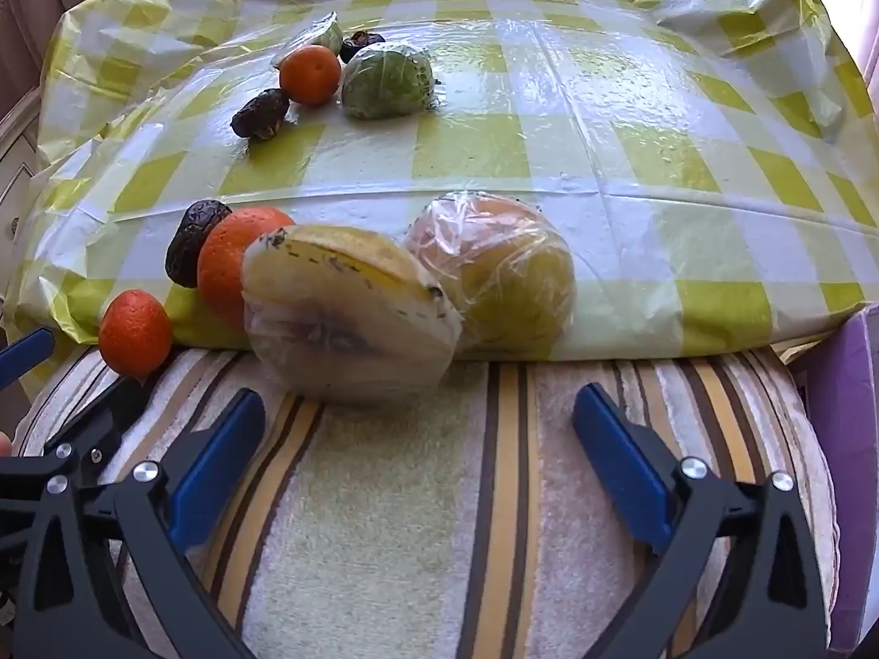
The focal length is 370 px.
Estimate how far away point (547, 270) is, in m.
0.106
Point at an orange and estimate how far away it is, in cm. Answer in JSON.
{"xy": [136, 329], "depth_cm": 11.8}
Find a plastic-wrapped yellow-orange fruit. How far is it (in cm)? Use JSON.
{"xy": [500, 261], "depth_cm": 10.3}
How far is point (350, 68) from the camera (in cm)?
18.9
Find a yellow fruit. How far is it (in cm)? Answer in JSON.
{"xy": [345, 313], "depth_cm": 8.8}
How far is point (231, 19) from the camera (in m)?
0.384
